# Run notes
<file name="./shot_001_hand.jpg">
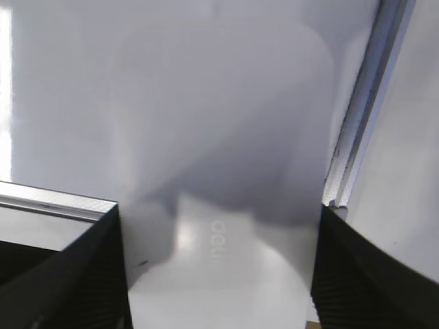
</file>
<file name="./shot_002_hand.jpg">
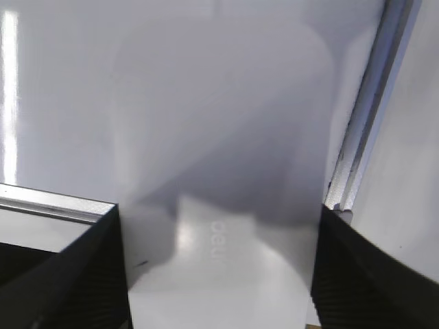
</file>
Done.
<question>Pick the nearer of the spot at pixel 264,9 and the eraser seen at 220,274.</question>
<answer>the eraser seen at 220,274</answer>
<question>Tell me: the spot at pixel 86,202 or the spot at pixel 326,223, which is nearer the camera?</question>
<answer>the spot at pixel 326,223</answer>
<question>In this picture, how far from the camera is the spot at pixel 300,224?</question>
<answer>104 mm</answer>
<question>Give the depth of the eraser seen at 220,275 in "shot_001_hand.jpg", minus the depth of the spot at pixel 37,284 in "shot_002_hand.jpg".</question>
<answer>35 mm</answer>
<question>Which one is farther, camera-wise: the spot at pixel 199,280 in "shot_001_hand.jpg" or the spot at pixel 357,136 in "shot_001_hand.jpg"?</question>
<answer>the spot at pixel 357,136 in "shot_001_hand.jpg"</answer>
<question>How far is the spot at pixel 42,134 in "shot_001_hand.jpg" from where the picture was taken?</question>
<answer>230 mm</answer>
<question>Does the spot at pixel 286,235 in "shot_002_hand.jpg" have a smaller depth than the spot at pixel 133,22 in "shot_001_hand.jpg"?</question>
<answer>yes</answer>
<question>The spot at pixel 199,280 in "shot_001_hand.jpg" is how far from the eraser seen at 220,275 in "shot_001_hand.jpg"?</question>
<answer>7 mm</answer>
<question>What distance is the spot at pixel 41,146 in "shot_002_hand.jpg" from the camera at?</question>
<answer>234 mm</answer>
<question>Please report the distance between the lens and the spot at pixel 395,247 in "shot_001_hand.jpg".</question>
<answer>253 mm</answer>
